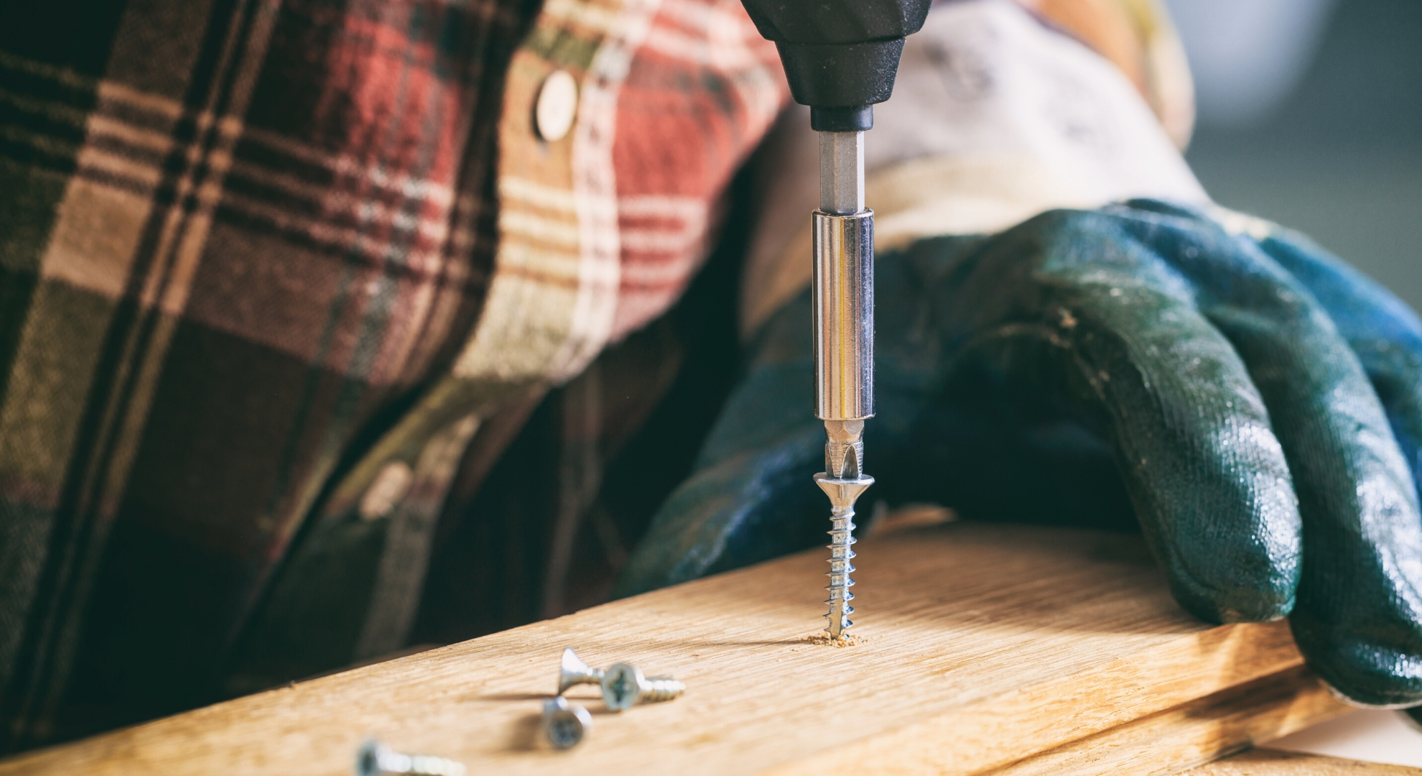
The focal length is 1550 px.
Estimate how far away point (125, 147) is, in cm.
38.1
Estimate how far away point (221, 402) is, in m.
0.400
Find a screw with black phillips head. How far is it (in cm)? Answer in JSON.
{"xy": [636, 688], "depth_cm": 29.2}
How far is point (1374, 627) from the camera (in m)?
0.329
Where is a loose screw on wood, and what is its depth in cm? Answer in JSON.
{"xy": [400, 762], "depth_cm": 26.2}
